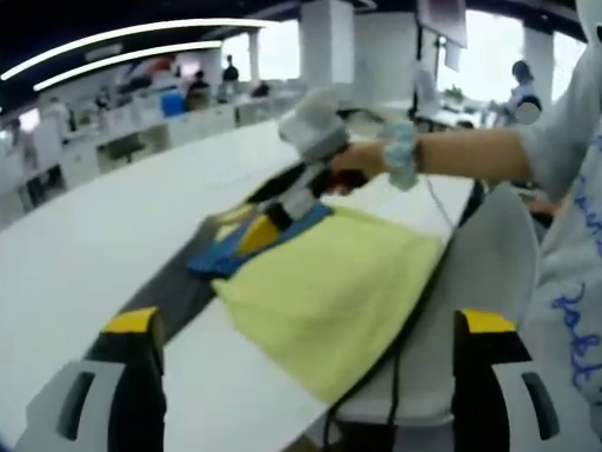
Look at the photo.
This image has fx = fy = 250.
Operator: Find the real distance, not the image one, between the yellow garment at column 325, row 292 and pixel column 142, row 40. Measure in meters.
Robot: 6.844 m.
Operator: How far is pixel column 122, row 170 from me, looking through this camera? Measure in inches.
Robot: 34.8 in.
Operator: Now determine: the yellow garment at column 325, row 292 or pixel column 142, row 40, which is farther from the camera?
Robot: Pixel column 142, row 40.
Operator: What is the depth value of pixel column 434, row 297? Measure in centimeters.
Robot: 35.7 cm.
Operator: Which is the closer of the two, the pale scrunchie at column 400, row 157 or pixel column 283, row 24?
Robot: The pale scrunchie at column 400, row 157.
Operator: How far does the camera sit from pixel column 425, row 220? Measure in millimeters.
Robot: 520 mm.
